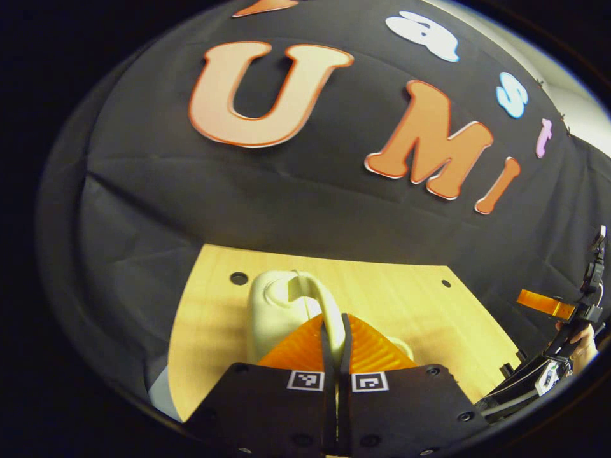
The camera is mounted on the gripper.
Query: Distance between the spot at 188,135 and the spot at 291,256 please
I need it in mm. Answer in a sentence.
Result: The distance separating the spot at 188,135 and the spot at 291,256 is roughly 520 millimetres.
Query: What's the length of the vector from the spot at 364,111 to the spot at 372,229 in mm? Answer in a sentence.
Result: The distance from the spot at 364,111 to the spot at 372,229 is 377 millimetres.
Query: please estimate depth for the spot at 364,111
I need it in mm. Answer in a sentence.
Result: Relative to the camera, the spot at 364,111 sits at a depth of 339 millimetres.
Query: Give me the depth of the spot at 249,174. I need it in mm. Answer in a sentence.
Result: Relative to the camera, the spot at 249,174 sits at a depth of 464 millimetres.
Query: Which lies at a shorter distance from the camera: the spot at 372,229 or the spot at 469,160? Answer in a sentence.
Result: Between the spot at 372,229 and the spot at 469,160, the one that comes first in depth is the spot at 469,160.
